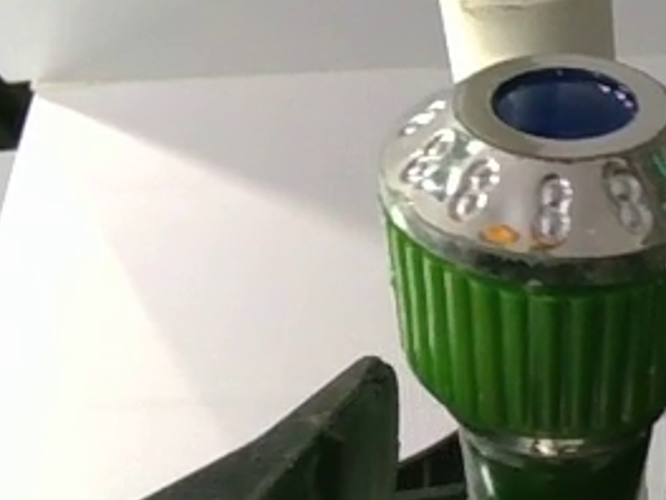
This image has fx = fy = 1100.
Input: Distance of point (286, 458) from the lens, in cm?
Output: about 10.8 centimetres
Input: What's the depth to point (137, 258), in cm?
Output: about 95.0 centimetres
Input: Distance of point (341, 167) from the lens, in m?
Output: about 0.928 metres
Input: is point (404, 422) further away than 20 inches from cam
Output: yep
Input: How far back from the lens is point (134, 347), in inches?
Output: about 35.9 inches
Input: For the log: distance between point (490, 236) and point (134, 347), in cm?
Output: about 82.7 centimetres
